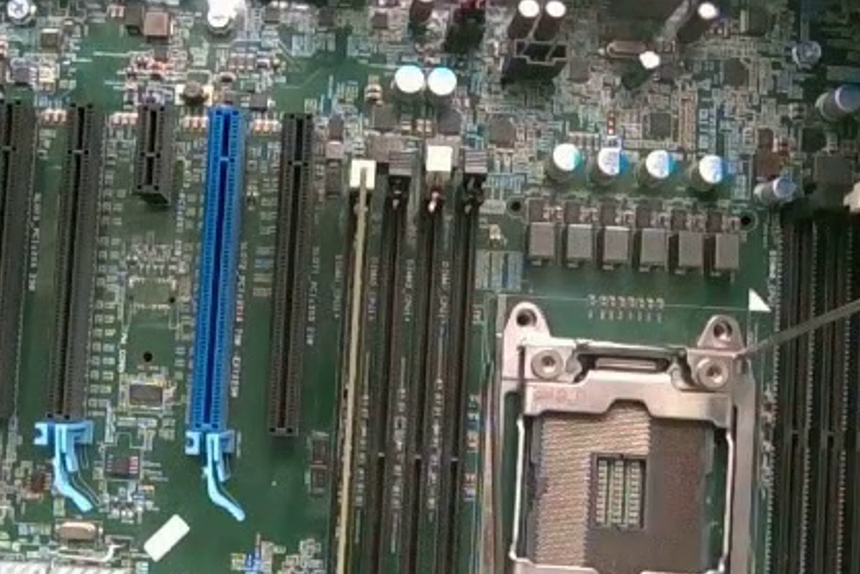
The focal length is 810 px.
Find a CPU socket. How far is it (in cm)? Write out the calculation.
Position in the image: (616, 523)
Opposite edges: (484, 485), (751, 496)
Size in the image = √((751 - 484)² + (496 - 485)²) = 267 px
True size ≈ 7.6 cm
Depth = focal length × true size / size in the image = 810 × 7.6 / 267 = 23.1 cm
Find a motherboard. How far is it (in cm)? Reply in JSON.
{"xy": [369, 293], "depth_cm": 23.0}
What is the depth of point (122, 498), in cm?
23.0
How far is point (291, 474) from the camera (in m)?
0.230
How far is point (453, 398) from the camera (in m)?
0.227
